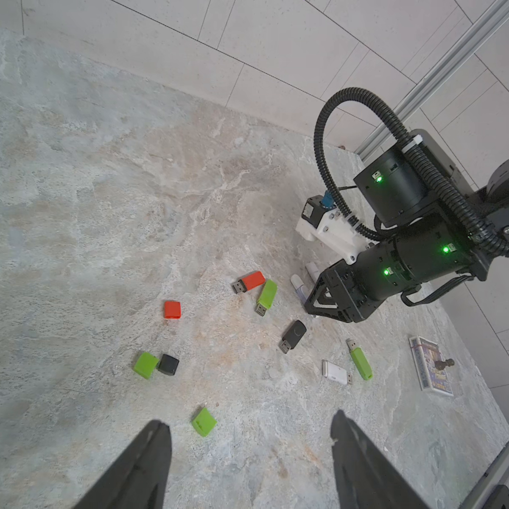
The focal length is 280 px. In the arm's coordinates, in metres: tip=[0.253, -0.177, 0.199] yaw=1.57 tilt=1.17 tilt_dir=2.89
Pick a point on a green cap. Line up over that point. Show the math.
Green cap: at (203, 422)
Spot straight below the gripper: (134, 465)
Error right in the picture ~ 0.051 m
Error up in the picture ~ 0.032 m
Picture right, in the arm's axes = (cos(yaw), sin(yaw)) = (cos(1.57), sin(1.57)) = (0.001, 1.000)
Picture up, in the arm's axes = (-sin(yaw), cos(yaw)) = (-1.000, 0.001)
Move = error right * picture right + error up * picture up = 0.051 * (0.001, 1.000) + 0.032 * (-1.000, 0.001) = (-0.032, 0.051) m
New position = tip + move = (0.253, -0.177) + (-0.032, 0.051) = (0.221, -0.126) m
Length of the move = sqrt((-0.032)**2 + 0.051**2) = 0.060 m
Lined up to begin with (within 0.02 m)? 0.060 >= 0.02, so no
